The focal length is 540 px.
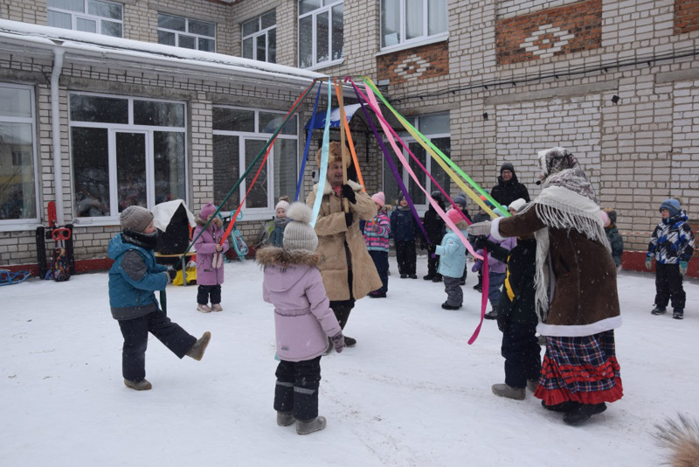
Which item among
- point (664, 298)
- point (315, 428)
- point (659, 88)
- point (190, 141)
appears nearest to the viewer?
point (315, 428)

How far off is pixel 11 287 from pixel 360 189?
18.4 ft

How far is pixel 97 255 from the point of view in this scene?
8.60m

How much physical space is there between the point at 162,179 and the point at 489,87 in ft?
19.4

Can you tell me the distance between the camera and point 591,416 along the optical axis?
3260mm

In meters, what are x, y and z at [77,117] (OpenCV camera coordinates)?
(-4.21, -1.79, 8.42)

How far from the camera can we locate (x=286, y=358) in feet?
9.95

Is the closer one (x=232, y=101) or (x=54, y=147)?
(x=54, y=147)

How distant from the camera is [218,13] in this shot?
1580 centimetres

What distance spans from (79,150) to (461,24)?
6.88 m

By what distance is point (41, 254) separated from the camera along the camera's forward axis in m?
7.84

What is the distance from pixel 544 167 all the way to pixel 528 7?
676 centimetres

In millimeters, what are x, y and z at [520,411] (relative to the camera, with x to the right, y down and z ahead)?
(1052, 1095, 3350)

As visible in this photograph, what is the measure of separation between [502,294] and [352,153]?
64.1 inches

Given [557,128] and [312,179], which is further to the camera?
[312,179]

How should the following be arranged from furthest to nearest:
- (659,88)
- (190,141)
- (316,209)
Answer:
(190,141)
(659,88)
(316,209)

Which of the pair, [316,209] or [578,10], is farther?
[578,10]

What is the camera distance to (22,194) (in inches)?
317

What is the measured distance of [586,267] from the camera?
3.11 meters

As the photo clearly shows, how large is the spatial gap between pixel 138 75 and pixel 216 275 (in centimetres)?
445

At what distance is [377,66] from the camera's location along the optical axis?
11500mm

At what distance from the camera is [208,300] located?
6418 mm

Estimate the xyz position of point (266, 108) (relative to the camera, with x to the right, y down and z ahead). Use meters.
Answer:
(-1.60, -2.41, 10.45)
